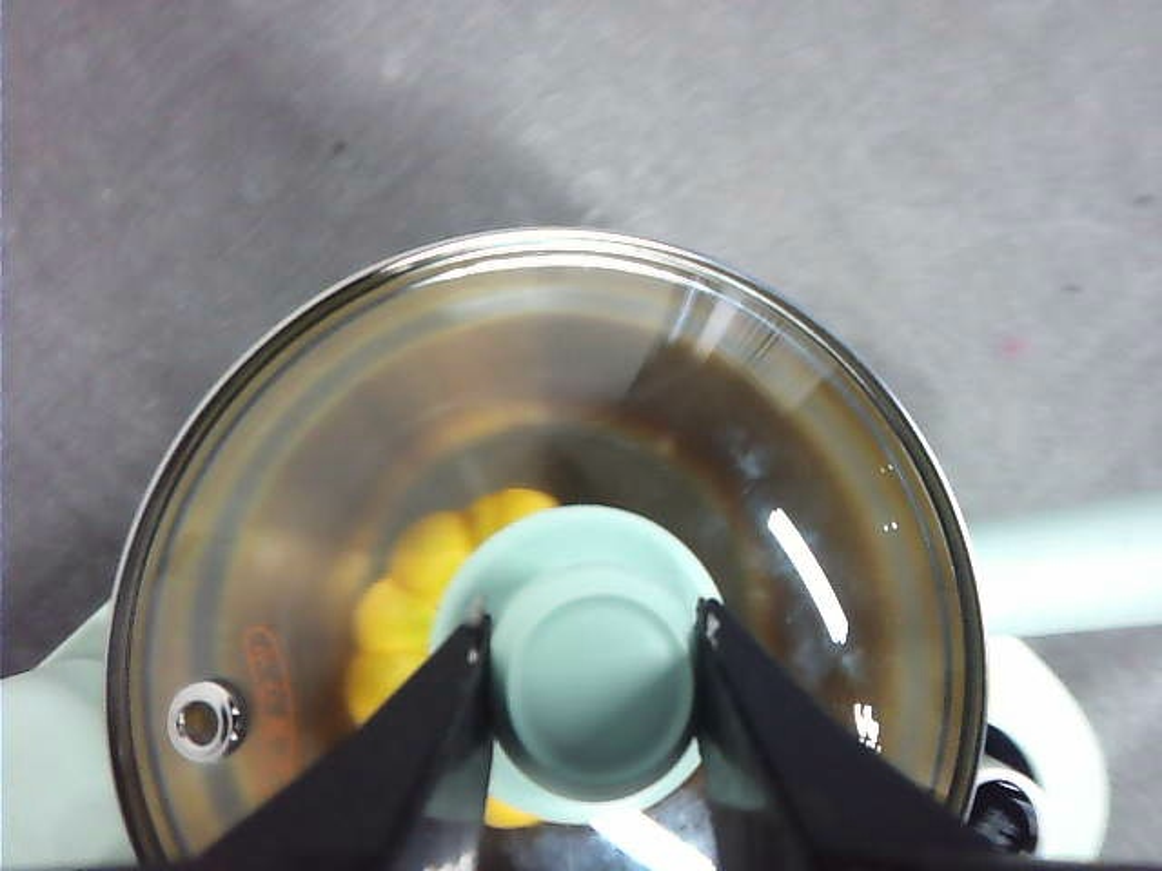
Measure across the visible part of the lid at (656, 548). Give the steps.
Actual size ≈ 15.5 cm
Edges: (128, 548), (965, 548)
Size in pixels = 965 − 128 = 837 px
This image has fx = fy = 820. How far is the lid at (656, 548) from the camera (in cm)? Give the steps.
Distance from the camera = focal length × actual size / size in pixels = 820 × 15.5 / 837 = 15.2 cm
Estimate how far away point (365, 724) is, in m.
0.088
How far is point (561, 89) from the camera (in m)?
0.331
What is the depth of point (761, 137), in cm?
33.4
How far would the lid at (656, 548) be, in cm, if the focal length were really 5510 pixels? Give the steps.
Distance from the camera = focal length × actual size / size in pixels = 5510 × 15.5 / 837 = 102.0 cm
